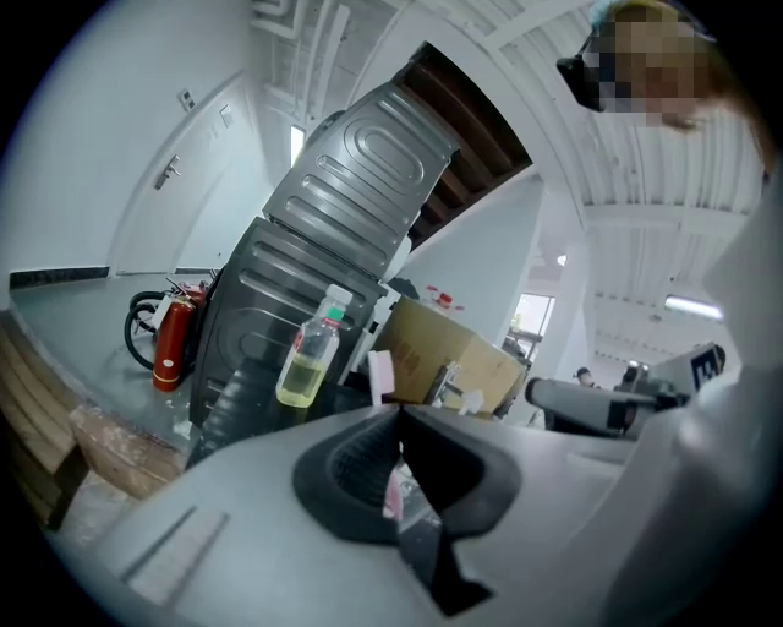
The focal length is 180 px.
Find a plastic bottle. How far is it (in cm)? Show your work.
Pixel: (316, 343)
Opposite edges: (296, 338), (333, 355)
Span in the image = √((333 − 296)² + (355 − 338)²) = 41 px
Physical span ≈ 6.4 cm
Distance from the camera = focal length × physical span / span in the image = 180 × 6.4 / 41 = 28.1 cm
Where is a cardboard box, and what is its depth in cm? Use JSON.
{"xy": [422, 341], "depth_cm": 73.0}
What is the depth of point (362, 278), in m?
0.65
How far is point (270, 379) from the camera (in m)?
0.29
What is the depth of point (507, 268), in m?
1.19
